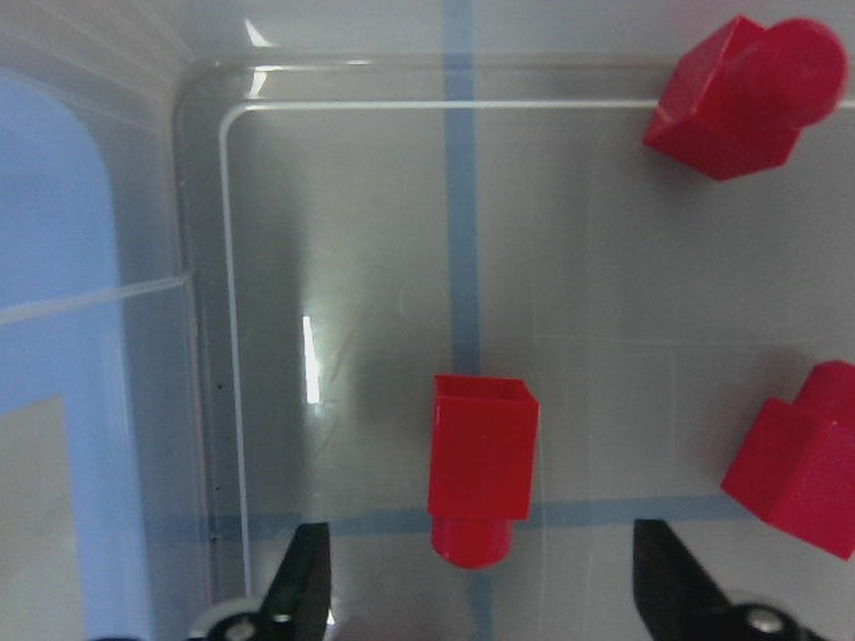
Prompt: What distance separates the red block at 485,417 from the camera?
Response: Around 0.186 m.

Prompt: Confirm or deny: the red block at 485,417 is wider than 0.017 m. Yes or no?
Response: yes

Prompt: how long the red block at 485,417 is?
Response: I make the red block at 485,417 about 0.060 m.

